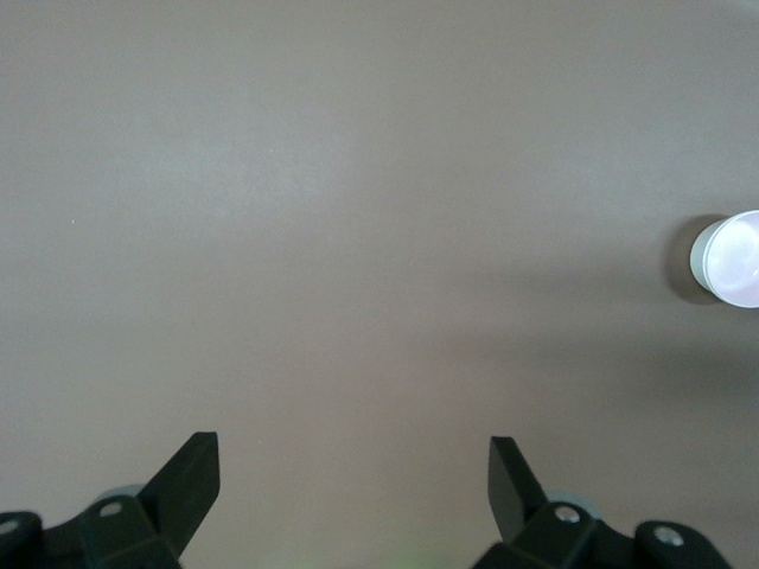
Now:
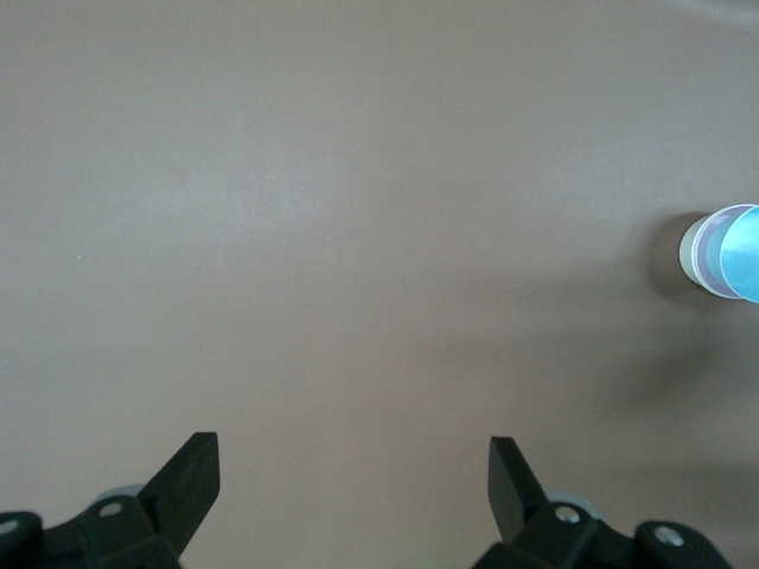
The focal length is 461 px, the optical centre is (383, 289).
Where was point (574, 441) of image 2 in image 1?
[569, 440]
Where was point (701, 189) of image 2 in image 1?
[719, 190]
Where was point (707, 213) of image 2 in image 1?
[723, 217]
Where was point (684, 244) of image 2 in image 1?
[696, 248]
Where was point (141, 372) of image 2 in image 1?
[131, 345]
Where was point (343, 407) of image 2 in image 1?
[336, 392]
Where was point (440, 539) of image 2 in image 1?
[426, 530]
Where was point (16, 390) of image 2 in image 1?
[1, 355]
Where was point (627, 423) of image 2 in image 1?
[624, 426]
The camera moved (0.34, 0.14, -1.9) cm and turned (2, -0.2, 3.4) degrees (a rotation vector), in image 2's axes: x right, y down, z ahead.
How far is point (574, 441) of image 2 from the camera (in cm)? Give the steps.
In image 1: (569, 440)
Lens distortion: small
Corrected for the turn = (569, 440) rotated by (-2, 0.2, -3.4) degrees = (582, 447)
Parallax in x = 582 − 574 = 8 px, too small to triangulate
Estimated depth ≈ 65.0 cm
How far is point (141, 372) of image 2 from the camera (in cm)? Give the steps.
In image 1: (131, 345)
Lens distortion: small
Corrected for the turn = (131, 345) rotated by (-2, 0.2, -3.4) degrees = (136, 376)
Parallax in x = 136 − 141 = -5 px, too small to triangulate
Estimated depth ≈ 64.7 cm
